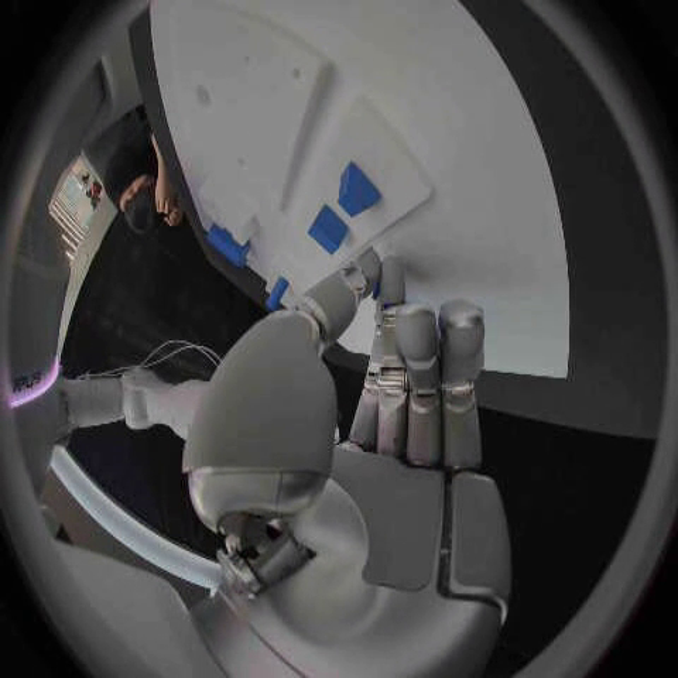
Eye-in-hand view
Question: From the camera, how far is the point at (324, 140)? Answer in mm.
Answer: Approximately 83 mm.

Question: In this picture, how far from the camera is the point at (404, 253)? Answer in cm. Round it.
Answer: Roughly 12 cm.

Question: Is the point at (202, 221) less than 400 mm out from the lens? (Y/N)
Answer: Y

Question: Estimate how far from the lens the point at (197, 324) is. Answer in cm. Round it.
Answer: The camera is 141 cm from the point at (197, 324).

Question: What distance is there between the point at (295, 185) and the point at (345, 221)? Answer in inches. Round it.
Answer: The distance is about 2 in.

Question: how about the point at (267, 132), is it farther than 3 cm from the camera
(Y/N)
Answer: Y

